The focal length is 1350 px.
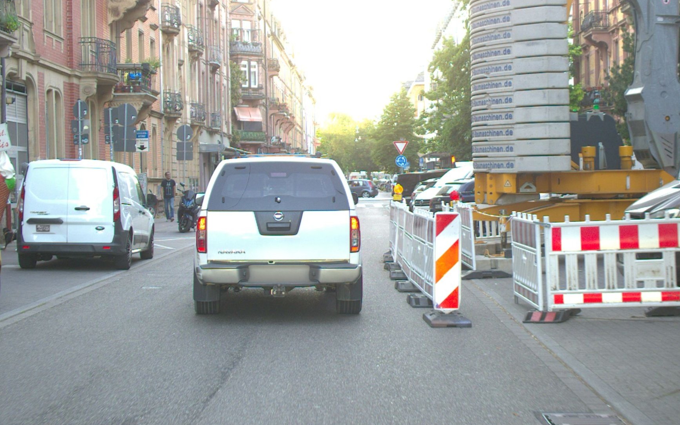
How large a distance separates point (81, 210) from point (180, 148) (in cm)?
3584

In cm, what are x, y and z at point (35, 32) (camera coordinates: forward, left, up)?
(3222, 728, 428)

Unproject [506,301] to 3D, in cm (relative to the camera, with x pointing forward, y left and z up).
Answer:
(1703, -211, -112)

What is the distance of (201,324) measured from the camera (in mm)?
14181

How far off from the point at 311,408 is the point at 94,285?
33.3ft

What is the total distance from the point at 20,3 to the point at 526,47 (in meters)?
11.8

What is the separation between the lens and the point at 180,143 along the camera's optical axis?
2250 inches

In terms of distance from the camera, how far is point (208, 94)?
6772 cm

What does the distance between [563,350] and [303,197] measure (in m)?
4.18

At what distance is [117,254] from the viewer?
22428 mm

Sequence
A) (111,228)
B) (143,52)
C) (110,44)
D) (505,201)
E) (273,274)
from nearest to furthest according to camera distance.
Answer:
1. (273,274)
2. (111,228)
3. (505,201)
4. (110,44)
5. (143,52)

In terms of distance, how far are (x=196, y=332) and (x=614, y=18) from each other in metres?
53.1

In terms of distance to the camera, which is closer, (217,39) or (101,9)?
(101,9)

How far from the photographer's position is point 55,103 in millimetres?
34470

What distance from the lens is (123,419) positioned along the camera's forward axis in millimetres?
8698

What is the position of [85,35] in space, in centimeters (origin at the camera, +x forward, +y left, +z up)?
(3770, 714, 492)

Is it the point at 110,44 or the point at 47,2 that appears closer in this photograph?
the point at 47,2

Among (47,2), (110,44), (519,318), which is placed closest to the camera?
(519,318)

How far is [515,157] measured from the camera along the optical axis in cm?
2271

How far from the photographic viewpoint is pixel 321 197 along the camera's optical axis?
15396 mm

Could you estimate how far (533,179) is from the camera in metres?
23.1

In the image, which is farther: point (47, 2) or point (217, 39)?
point (217, 39)

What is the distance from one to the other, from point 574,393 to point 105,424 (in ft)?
11.5
